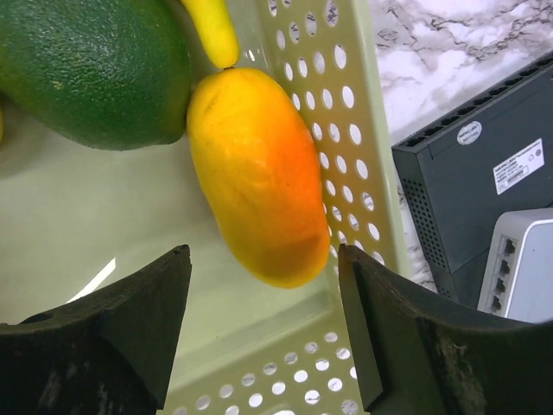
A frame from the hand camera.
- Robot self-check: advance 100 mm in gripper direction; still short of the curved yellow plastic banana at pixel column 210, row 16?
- no
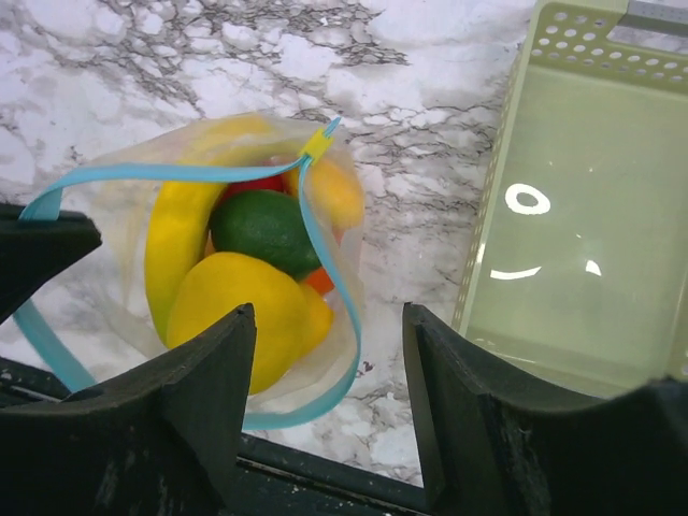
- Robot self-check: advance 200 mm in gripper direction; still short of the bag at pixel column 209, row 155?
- no
